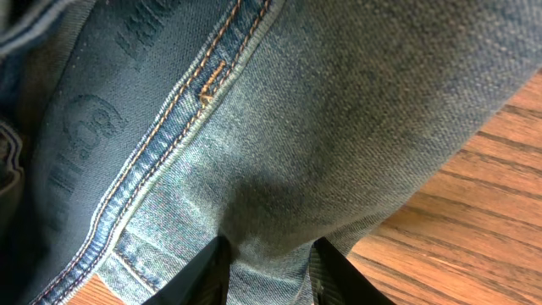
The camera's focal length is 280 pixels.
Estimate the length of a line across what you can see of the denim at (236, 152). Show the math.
Physical size ≈ 15.1 cm
Edges: (37, 152), (454, 152)
Apparent size = 454 - 37 = 417 px
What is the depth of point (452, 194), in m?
0.09
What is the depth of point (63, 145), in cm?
10.3
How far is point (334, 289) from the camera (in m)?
0.07
